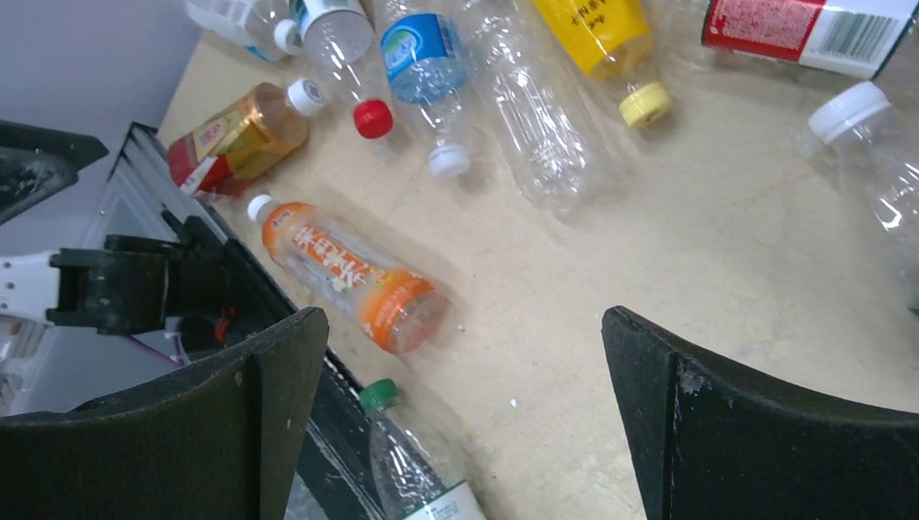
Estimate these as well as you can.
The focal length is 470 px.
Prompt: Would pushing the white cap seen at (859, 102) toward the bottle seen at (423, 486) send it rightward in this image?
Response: No

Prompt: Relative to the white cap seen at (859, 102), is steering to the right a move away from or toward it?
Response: Toward

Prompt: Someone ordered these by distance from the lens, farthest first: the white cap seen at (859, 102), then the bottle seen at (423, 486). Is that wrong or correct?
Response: Wrong

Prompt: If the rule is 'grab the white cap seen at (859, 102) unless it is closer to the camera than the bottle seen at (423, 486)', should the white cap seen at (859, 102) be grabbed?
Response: No

